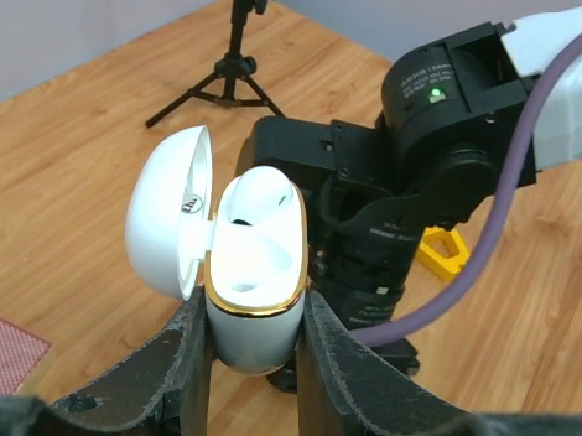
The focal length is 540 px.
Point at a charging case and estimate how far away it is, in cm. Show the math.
Pixel: (243, 243)
Opposite edges: (146, 159), (301, 317)
Apparent size = sqrt((301 - 146)**2 + (317 - 159)**2) = 221 px
Actual size ~ 4.8 cm
Depth = focal length * actual size / apparent size = 540 * 4.8 / 221 = 11.7 cm
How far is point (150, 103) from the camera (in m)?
0.663
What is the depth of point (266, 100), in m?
0.641
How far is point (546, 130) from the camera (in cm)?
24.7
